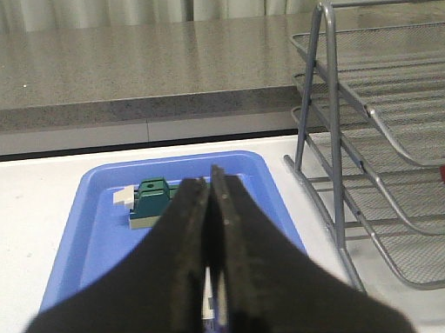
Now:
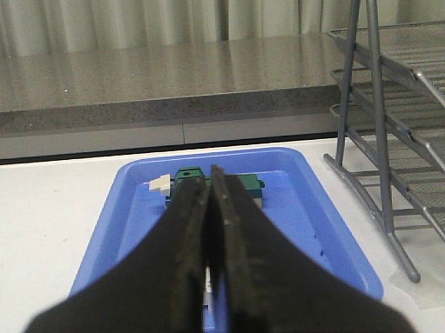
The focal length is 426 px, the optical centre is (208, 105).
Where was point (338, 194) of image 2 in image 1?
[296, 200]
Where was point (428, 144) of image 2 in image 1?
[377, 178]
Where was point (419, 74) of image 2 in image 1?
[372, 112]
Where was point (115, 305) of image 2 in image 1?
on the gripper
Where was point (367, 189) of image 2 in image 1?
[321, 196]
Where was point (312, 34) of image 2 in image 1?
[277, 16]
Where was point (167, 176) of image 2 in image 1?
[131, 187]
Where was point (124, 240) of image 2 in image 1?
[89, 256]
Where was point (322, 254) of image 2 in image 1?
hidden
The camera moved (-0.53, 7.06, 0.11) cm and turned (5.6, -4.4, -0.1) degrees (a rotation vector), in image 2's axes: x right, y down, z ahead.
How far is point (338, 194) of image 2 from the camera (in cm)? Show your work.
Same point in image 1: (296, 200)
Lens distortion: small
Corrected for the turn = (296, 200) rotated by (-5.6, 4.4, 0.1) degrees = (333, 247)
Disparity in y = 247 - 194 = 53 px
Pixels from centre = 247 - 105 = 142 px
Depth = (focal length * move down - pixels from centre * move ahead) / disparity = (426 * 7.06 - 142 * 0.11) / 53 = (3007.56 - 15.62) / 53 = 2991.94 / 53 = 56.5 cm
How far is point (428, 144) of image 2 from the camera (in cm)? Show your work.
Same point in image 1: (377, 178)
Lens distortion: small
Corrected for the turn = (377, 178) rotated by (-5.6, 4.4, 0.1) degrees = (420, 225)
Disparity in y = 225 - 144 = 81 px
Pixels from centre = 225 - 105 = 120 px
Depth = (focal length * move down - pixels from centre * move ahead) / disparity = (426 * 7.06 - 120 * 0.11) / 81 = (3007.56 - 13.2) / 81 = 2994.36 / 81 = 37.0 cm
